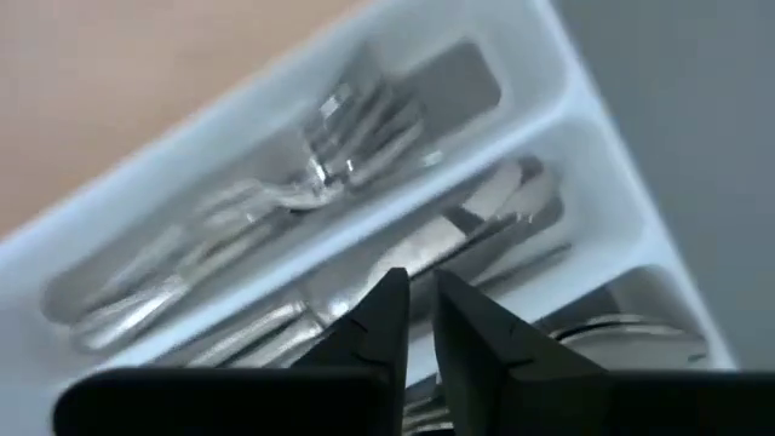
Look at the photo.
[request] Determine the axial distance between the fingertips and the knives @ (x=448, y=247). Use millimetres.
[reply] 61 millimeters forward.
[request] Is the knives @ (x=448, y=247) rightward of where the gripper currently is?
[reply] Yes.
